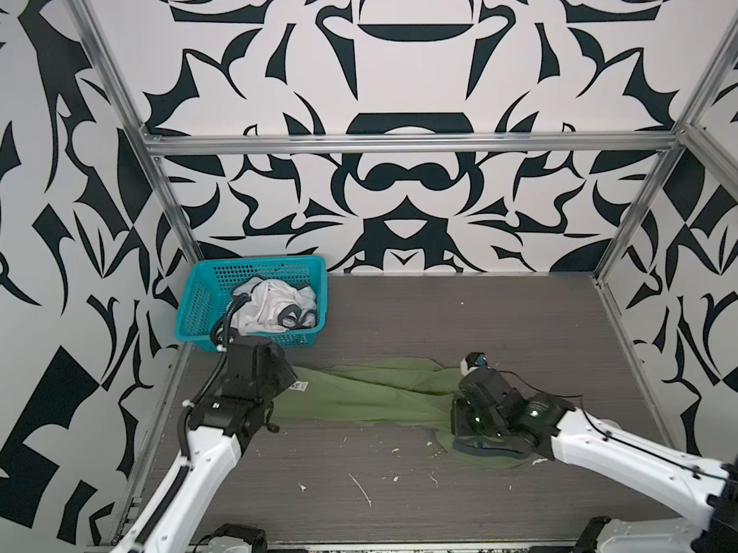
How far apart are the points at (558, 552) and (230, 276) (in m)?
0.997
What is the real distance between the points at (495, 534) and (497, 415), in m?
0.322
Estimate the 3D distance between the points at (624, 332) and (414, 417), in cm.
67.1
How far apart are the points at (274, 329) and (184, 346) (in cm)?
34.3
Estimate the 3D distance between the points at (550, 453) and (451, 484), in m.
0.337
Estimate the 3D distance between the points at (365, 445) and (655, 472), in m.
0.571
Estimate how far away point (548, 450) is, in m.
0.567
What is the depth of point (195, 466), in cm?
49.4
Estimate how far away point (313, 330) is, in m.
0.973
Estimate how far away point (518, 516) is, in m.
0.817
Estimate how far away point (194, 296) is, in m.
1.069
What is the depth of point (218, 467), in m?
0.505
